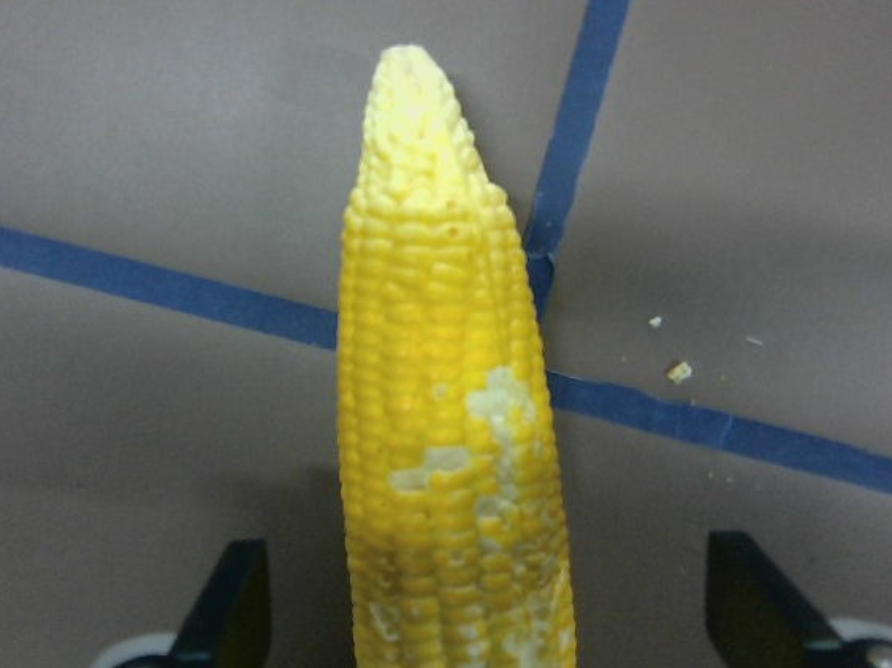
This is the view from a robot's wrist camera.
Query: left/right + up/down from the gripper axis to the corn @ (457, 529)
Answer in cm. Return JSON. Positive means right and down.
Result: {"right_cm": -0.6, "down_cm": -1.3}
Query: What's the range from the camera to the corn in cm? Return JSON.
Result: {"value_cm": 14.3}
